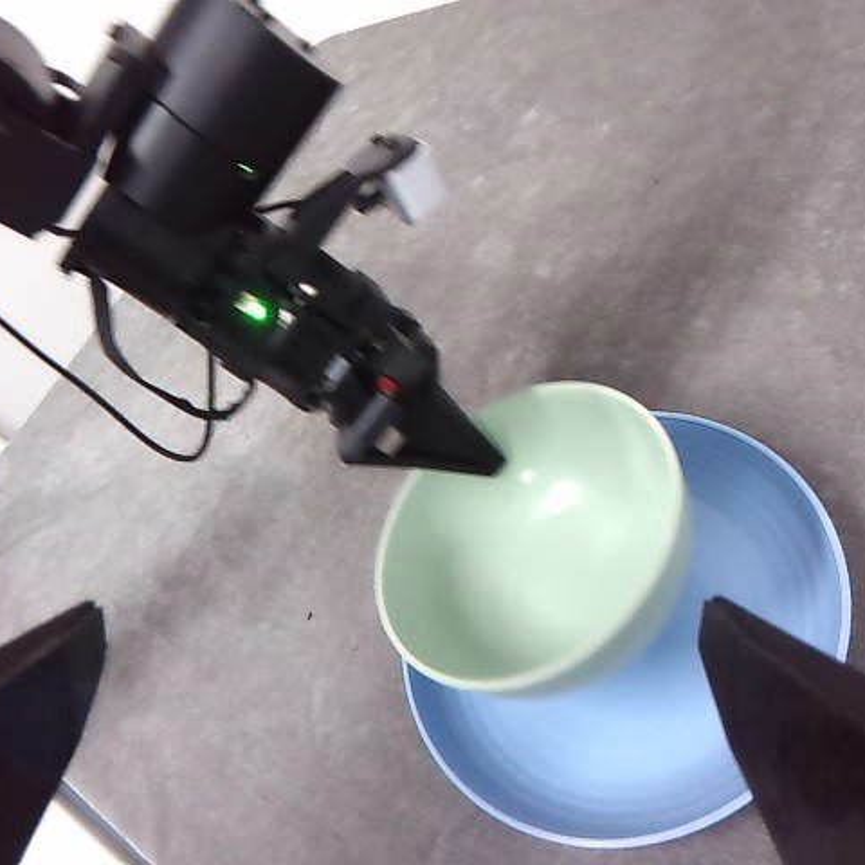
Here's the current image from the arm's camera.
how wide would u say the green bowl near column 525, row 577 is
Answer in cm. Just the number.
13.5

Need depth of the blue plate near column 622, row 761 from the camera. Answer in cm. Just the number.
33.6

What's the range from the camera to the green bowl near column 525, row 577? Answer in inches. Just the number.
14.7

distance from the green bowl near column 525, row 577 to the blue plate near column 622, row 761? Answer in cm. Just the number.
8.6

